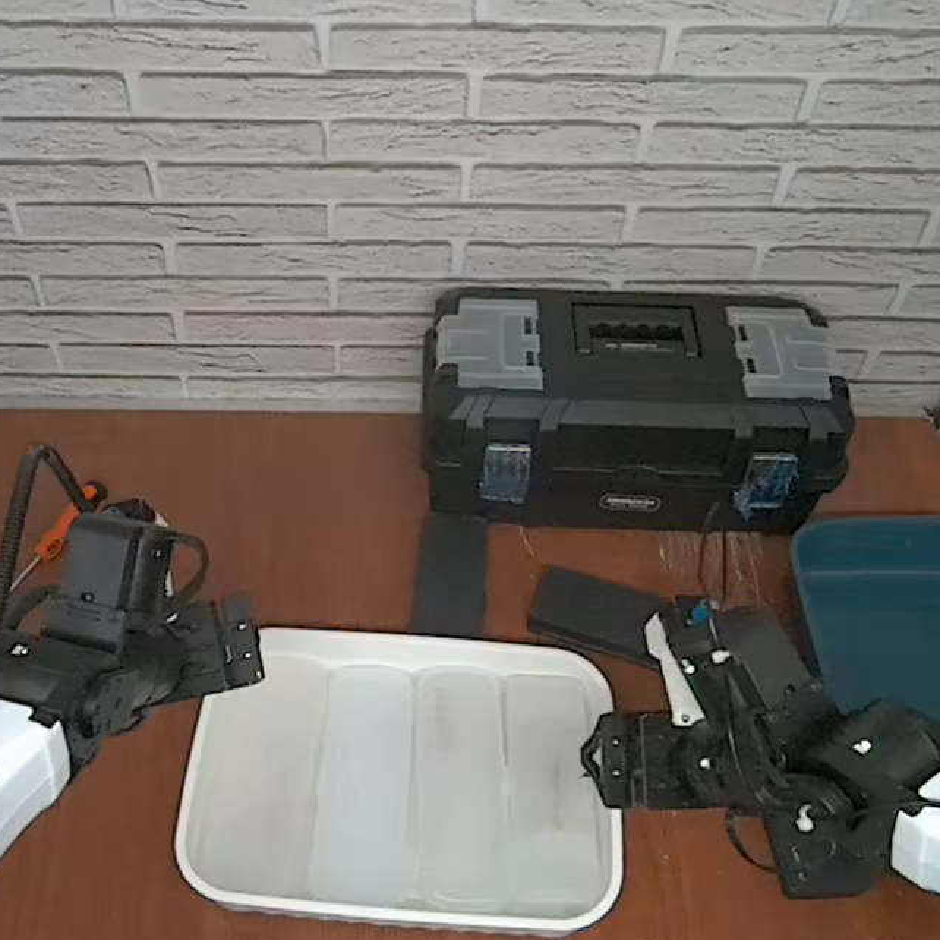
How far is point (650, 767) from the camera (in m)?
0.726
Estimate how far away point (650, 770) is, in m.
0.726
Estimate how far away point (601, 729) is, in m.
0.748
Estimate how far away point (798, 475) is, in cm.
101.9
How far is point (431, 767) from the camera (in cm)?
92.4
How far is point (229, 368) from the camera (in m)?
1.235
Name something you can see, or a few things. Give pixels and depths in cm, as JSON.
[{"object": "black plastic toolbox", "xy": [545, 406], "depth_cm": 99.8}]
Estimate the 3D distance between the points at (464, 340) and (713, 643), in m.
0.509
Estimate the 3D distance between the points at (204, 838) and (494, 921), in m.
0.243
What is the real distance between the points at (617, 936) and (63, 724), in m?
0.527
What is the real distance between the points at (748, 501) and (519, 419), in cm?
24.6
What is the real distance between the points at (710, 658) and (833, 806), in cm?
10.9
